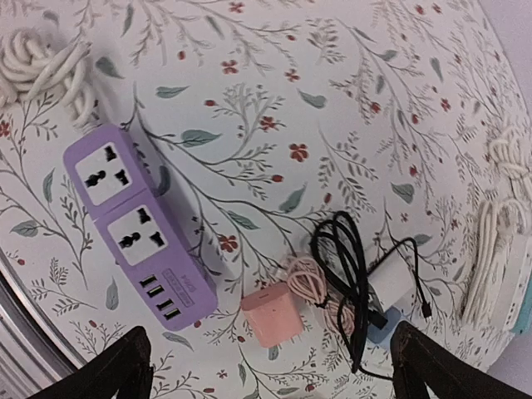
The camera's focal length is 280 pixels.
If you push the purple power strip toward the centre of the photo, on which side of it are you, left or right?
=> Left
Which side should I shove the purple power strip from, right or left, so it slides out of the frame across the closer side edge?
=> Right
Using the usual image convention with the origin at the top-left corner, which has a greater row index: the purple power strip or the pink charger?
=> The pink charger
